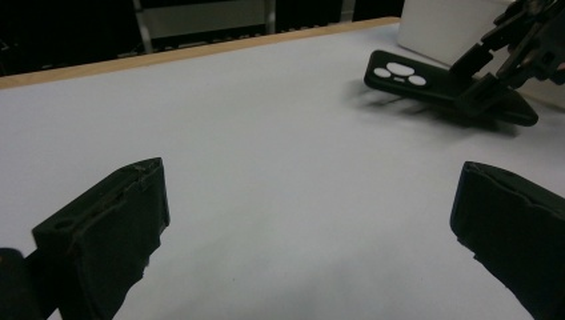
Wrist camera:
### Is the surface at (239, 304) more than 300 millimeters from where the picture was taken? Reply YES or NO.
NO

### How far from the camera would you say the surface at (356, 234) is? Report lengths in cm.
About 19.4 centimeters

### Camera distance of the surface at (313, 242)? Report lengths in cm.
About 18.8 centimeters

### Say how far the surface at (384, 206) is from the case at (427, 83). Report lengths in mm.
About 158 millimeters

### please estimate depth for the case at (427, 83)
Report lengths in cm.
About 29.6 centimeters

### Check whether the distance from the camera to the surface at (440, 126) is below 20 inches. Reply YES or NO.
YES

